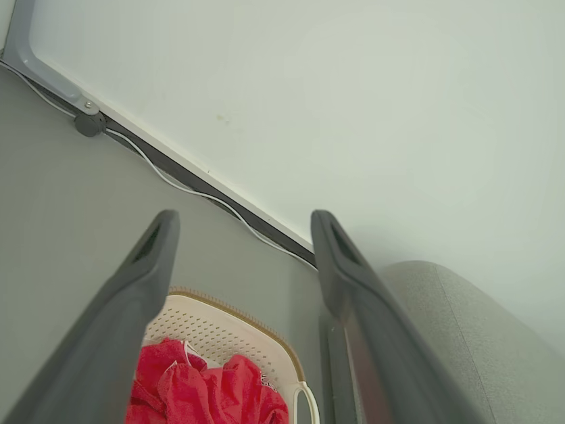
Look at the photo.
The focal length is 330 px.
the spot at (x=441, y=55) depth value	55.1 cm
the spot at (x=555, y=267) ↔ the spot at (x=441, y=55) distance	66.5 cm
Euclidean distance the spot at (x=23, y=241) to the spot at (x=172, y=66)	37.2 cm
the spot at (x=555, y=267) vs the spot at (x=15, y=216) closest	the spot at (x=15, y=216)
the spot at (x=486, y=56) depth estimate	55.2 cm
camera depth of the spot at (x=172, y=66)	55.1 cm
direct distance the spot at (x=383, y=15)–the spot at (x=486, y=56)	18.1 cm
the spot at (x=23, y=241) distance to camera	41.7 cm
